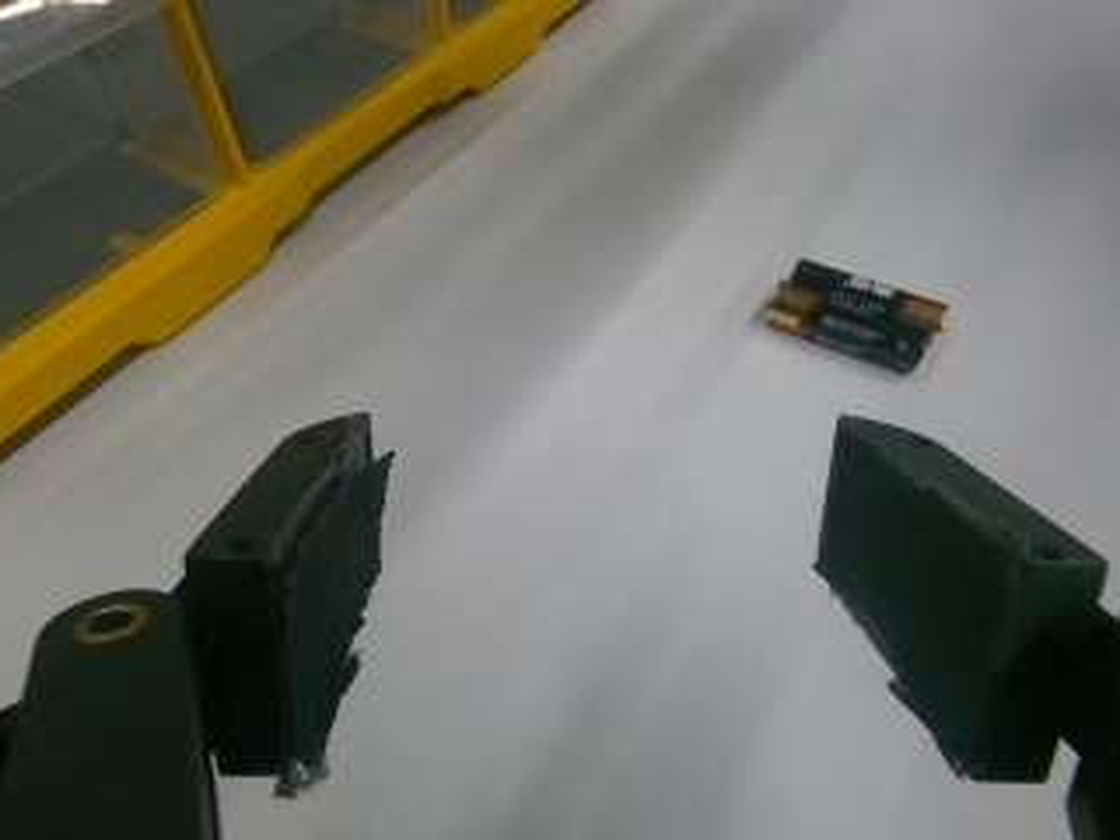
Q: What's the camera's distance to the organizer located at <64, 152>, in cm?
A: The depth is 21.3 cm.
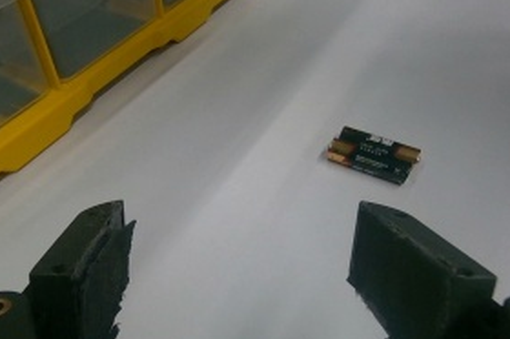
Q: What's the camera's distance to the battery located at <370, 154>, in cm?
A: The depth is 24.8 cm.
